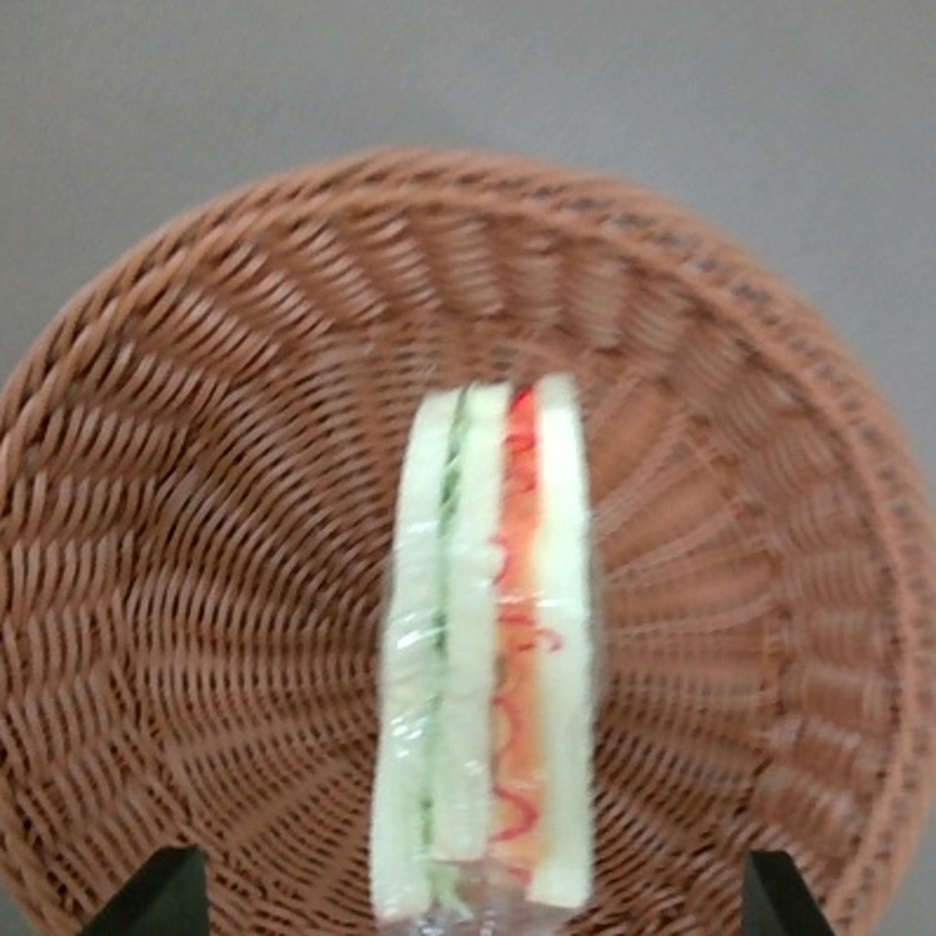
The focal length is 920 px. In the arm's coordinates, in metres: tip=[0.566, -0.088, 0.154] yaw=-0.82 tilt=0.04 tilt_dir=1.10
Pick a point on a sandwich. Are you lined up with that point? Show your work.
Sandwich: at (492, 654)
Where the gripper would land: (494, 797)
Offset right in the image ≈ -0.001 m
Offset up in the image ≈ 0.027 m
Image right, in the arm's axes = (cos(yaw), sin(yaw)) = (cos(-0.82), sin(-0.82)) = (0.682, -0.731)
Image up, in the arm's axes = (-sin(yaw), cos(yaw)) = (0.731, 0.682)
Move = offset right * image right + offset up * image up = -0.001 * (0.682, -0.731) + 0.027 * (0.731, 0.682) = (0.019, 0.019) m
Target = tip + move = (0.566, -0.088) + (0.019, 0.019) = (0.585, -0.069) m
Length of the move = sqrt(0.019^2 + 0.019^2) = 0.027 m
Lined up (within 0.02 m)? 0.027 >= 0.02, so no
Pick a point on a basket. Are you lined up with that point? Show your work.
Basket: at (146, 584)
Where the gripper would land: (494, 797)
Offset right in the image ≈ -0.123 m
Offset up in the image ≈ 0.031 m
Image right, in the arm's axes = (cos(yaw), sin(yaw)) = (cos(-0.82), sin(-0.82)) = (0.682, -0.731)
Image up, in the arm's axes = (-sin(yaw), cos(yaw)) = (0.731, 0.682)
Move = offset right * image right + offset up * image up = -0.123 * (0.682, -0.731) + 0.031 * (0.731, 0.682) = (-0.061, 0.111) m
Target = tip + move = (0.566, -0.088) + (-0.061, 0.111) = (0.505, 0.023) m
Length of the move = sqrt((-0.061)^2 + 0.111^2) = 0.127 m
Lined up (within 0.02 m)? 0.127 >= 0.02, so no
